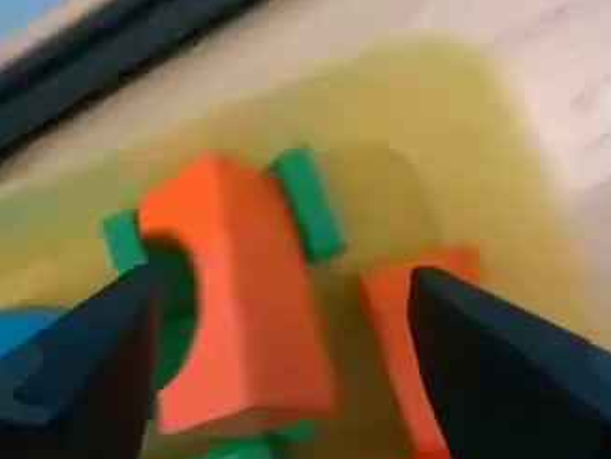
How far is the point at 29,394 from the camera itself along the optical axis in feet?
0.195

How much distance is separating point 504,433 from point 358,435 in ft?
0.366

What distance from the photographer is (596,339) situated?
0.190m

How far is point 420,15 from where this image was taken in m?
0.192

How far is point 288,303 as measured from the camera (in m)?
0.151

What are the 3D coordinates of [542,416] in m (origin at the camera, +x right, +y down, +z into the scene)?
(0.026, 0.021, 0.074)

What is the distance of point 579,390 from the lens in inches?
2.71

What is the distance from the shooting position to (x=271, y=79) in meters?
0.192

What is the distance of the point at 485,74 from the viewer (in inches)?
7.52

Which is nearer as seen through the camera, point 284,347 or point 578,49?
point 284,347

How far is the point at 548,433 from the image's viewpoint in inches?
2.88

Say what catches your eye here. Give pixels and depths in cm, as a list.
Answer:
- orange-red arch block [237,309]: 13.9 cm
- tray [491,130]: 19.0 cm

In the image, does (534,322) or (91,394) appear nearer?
(91,394)

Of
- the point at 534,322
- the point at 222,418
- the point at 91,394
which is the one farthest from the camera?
the point at 222,418

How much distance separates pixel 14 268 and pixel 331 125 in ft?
0.368

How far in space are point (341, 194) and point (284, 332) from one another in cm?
5.7

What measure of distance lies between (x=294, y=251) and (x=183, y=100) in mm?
69

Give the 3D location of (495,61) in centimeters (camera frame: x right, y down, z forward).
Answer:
(5.6, -5.1, 19.1)
